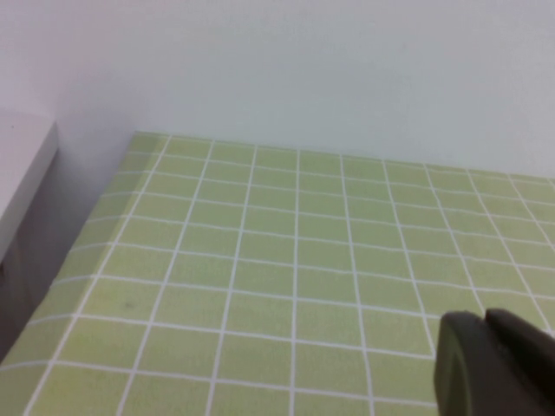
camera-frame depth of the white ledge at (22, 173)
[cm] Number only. 45
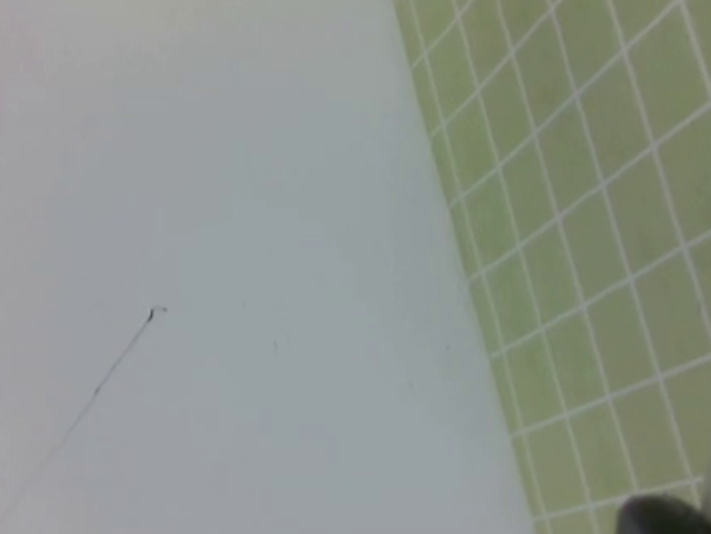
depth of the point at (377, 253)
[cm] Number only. 59
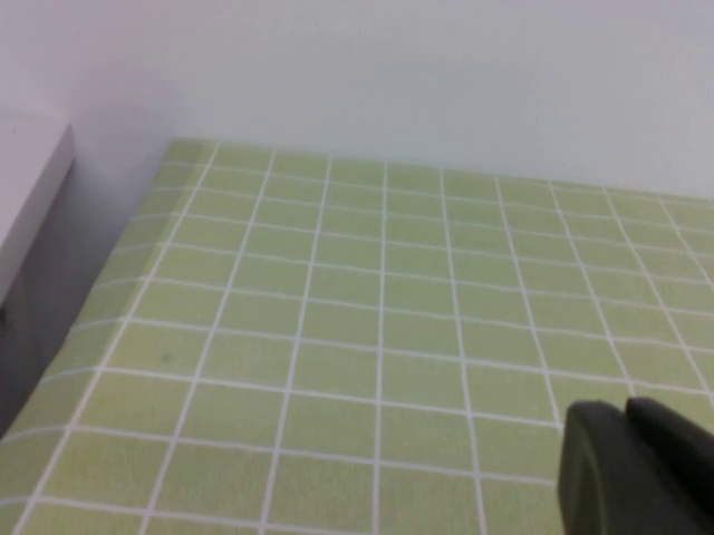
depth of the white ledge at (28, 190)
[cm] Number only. 44
